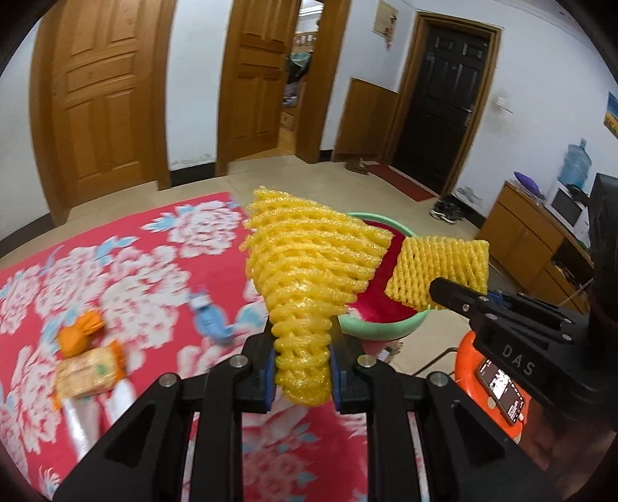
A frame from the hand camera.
(1) From the viewpoint of this shot, is point column 395, row 114 under 1000 millimetres away? Reply YES or NO.
Solution: NO
(2) How much distance separates the camera from point column 293, row 327? No need to be exact. Answer in a sentence.
Solution: The distance from the camera to point column 293, row 327 is 87 millimetres.
(3) How far is point column 247, row 78 away from point column 191, row 275? No need to be exact. Answer in a sentence.
Solution: The vector from point column 247, row 78 to point column 191, row 275 has a length of 1935 millimetres.
(4) Find the real distance, not the image one, between point column 253, row 350 and point column 395, row 114. No need to be exact. Answer in a sentence.
Solution: A straight line from point column 253, row 350 to point column 395, row 114 would be 2796 millimetres long.
(5) From the camera, how far is point column 253, row 350? No need to be exact. Answer in a sentence.
Solution: Along the camera's viewing axis, point column 253, row 350 is 84 millimetres out.
(6) Please determine how far apart point column 216, row 180 and point column 165, row 85 are. No need to be exact. Answer in a sentence.
Solution: The real-world distance between point column 216, row 180 and point column 165, row 85 is approximately 812 millimetres.
